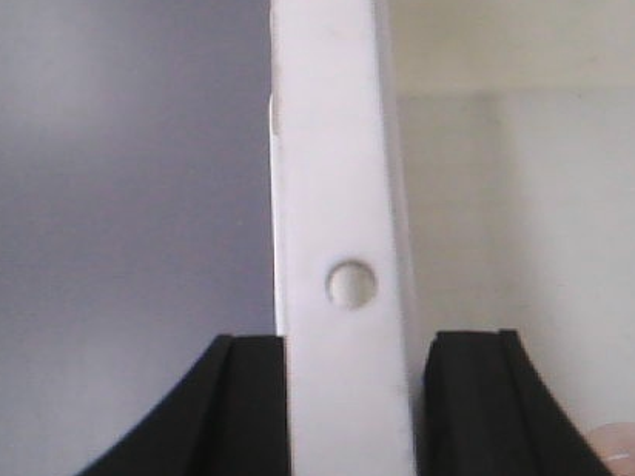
The point at x=193, y=401 lies at roughly 0.094 meters from the camera.
In this photo, of the point at x=546, y=239 and the point at x=347, y=287, the one closer to the camera is the point at x=347, y=287.
Relative to the camera, the point at x=136, y=442 sits at a depth of 0.086 meters.
In this image, the depth of the point at x=581, y=71 is roughly 0.333 meters.
